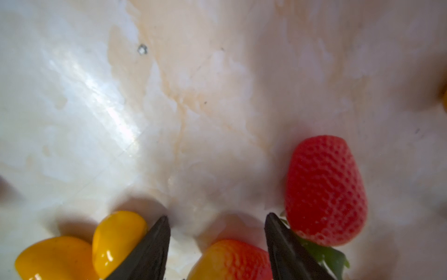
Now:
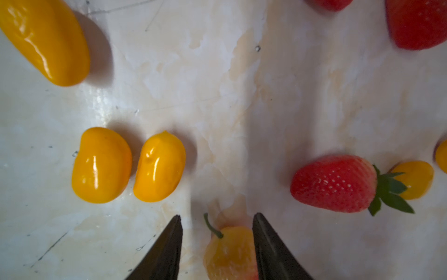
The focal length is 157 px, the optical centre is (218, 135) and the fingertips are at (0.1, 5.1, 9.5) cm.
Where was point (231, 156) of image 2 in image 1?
[194, 188]
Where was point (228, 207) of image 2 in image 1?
[213, 232]
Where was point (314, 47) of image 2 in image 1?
out of view
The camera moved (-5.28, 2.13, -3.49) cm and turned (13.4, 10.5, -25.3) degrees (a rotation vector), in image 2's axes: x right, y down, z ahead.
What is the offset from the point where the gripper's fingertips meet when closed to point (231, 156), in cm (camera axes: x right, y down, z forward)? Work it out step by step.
Match in image 1: (194, 188)
Lens distortion: small
With the camera's turn undone = (194, 188) rotated by (-13.4, -10.5, 25.3) degrees = (126, 211)
Shift in x = 126 − 231 = -105 px
Pixels from centre = 126 − 218 = -92 px
Depth = (focal length × move right − pixels from centre × move ahead) ÷ shift = (157 × (-5.28) − (-92) × (-3.49)) ÷ (-105) = (-828.96 − 321.08) ÷ (-105) = -1150.04 ÷ (-105) = 11.0 cm
Right of the camera = (x − centre x) × depth ÷ focal length = (231 − 218) × 11.0 ÷ 157 = 0.9 cm
Down from the camera = (y − centre y) × depth ÷ focal length = (156 − 135) × 11.0 ÷ 157 = 1.5 cm
From the fingertips = (right, down, depth) − fingertips = (0.9, 1.5, 11.0) − (0.1, 5.1, 9.5) = (0.8, -3.6, 1.5) cm
Between the fingers? no
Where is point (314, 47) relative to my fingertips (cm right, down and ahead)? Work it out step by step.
Match in image 1: out of view, so can't triangulate
Estimated depth ≈ 10.6 cm
Right of the camera ≈ 6.6 cm
Down from the camera ≈ -5.5 cm
From the fingertips = (right, down, depth) − fingertips = (6.6, -5.5, 10.6) − (0.1, 5.1, 9.5) = (6.5, -10.6, 1.1) cm
Between the fingers? no
